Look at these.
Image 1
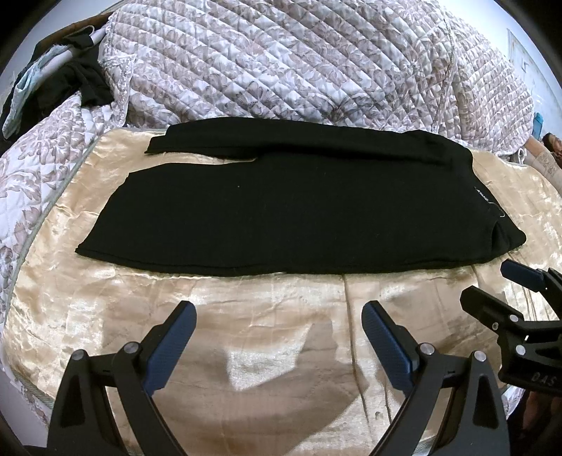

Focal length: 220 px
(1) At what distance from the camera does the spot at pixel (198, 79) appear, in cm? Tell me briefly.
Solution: Roughly 32.7 cm from the viewpoint.
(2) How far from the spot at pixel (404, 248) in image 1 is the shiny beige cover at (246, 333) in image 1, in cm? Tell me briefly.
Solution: About 15.0 cm, straight-line.
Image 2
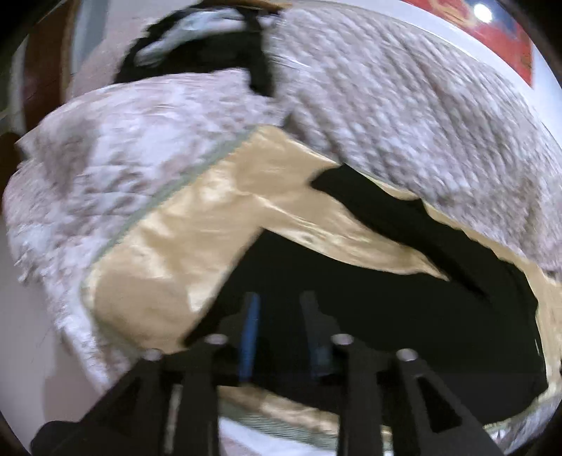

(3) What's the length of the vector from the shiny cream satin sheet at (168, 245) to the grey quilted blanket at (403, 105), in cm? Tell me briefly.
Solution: Just about 55.4 cm.
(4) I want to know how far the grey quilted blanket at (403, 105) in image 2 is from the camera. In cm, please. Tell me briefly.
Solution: Looks like 37.3 cm.
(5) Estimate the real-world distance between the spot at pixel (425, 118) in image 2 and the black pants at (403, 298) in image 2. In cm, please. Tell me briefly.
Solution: Straight line: 45.3 cm.
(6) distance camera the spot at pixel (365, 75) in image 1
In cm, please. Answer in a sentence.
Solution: I'd say 32.1 cm.
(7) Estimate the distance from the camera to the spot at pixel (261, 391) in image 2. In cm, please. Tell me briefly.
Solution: 13.1 cm, roughly.
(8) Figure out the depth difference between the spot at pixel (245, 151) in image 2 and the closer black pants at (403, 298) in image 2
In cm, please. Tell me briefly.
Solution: 13.9 cm, approximately.
